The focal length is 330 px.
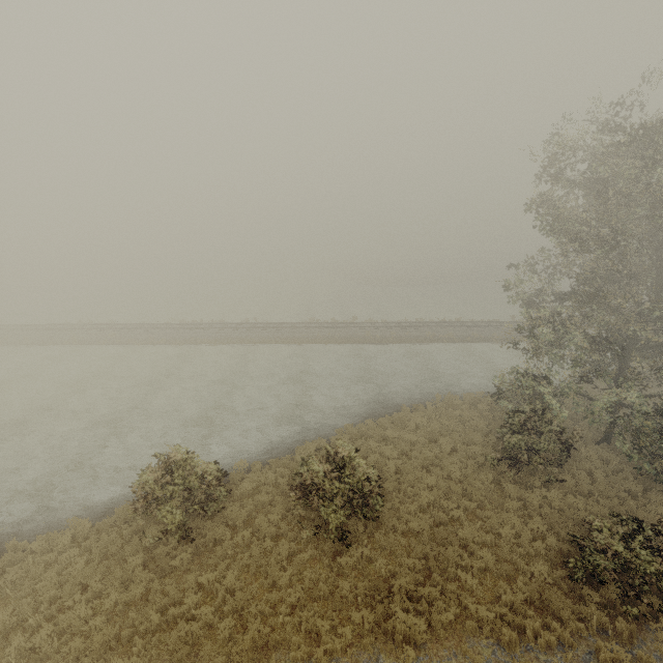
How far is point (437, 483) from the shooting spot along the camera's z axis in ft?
45.6

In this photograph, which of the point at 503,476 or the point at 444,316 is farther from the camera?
the point at 444,316

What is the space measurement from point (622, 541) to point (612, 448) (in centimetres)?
897

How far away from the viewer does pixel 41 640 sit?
27.6ft

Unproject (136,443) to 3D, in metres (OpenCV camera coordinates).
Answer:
(-10.00, 5.75, 16.97)

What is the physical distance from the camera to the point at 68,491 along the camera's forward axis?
1380 cm

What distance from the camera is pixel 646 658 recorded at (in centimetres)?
816

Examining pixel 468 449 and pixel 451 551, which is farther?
pixel 468 449

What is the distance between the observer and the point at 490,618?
8.95m

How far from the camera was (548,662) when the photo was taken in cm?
820

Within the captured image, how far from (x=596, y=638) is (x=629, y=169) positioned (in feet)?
45.2

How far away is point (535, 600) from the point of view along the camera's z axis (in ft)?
31.3

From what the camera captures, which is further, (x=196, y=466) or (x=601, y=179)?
(x=601, y=179)

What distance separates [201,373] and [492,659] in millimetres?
22685

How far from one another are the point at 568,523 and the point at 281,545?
10.2 meters

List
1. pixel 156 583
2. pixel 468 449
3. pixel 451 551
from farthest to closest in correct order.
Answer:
pixel 468 449 > pixel 451 551 > pixel 156 583

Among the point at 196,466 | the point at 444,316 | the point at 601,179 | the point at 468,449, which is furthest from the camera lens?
the point at 444,316

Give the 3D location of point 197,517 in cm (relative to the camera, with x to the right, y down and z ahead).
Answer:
(-493, 684, 1219)

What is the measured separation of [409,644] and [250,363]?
2153cm

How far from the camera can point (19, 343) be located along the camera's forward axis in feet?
99.2

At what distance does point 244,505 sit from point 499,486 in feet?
34.5
